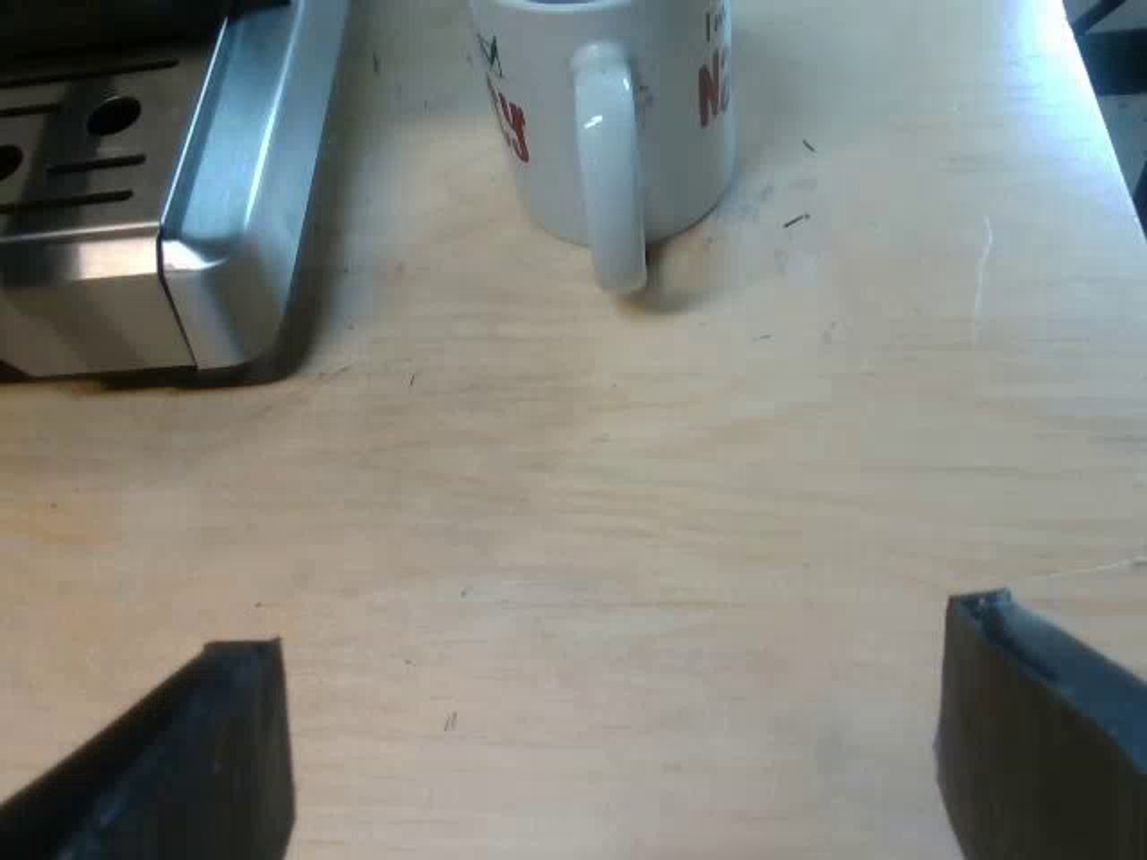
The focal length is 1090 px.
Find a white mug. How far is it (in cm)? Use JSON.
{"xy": [601, 117], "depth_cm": 30.1}
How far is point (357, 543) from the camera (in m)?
0.33
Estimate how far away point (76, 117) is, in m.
0.37
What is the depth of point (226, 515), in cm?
33.8
